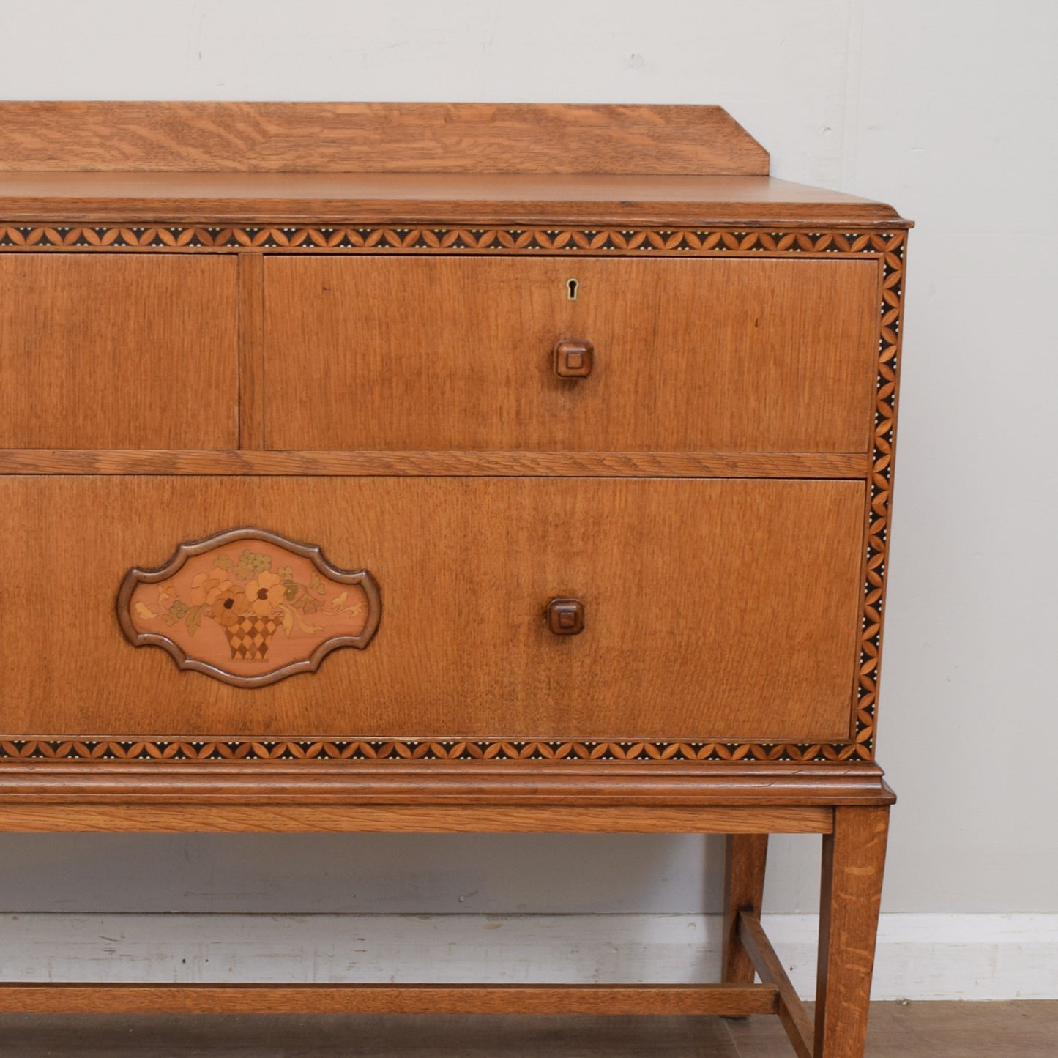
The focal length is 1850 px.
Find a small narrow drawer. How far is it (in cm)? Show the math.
Position in the image: (572, 354)
Edge pixels: (268, 354), (873, 354)
Span in pixels = 873 − 268 = 605 px
Actual span ≈ 56.9 cm
Distance from the camera = focal length × actual span / span in pixels = 1850 × 56.9 / 605 = 174.0 cm
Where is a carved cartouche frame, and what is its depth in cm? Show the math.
Position in the image: (221, 542)
Edge pixels: (118, 603), (380, 608)
Span in pixels = √((380 − 118)² + (608 − 603)²) = 262 px
Actual span ≈ 25.0 cm
Distance from the camera = focal length × actual span / span in pixels = 1850 × 25.0 / 262 = 176.5 cm
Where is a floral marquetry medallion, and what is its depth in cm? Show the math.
Position in the image: (249, 608)
Edge pixels: (118, 605), (380, 610)
Span in pixels = √((380 − 118)² + (610 − 605)²) = 262 px
Actual span ≈ 25.1 cm
Distance from the camera = focal length × actual span / span in pixels = 1850 × 25.1 / 262 = 177.2 cm
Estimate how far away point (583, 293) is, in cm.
172.6
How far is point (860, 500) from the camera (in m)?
1.759
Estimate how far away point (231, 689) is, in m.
1.779
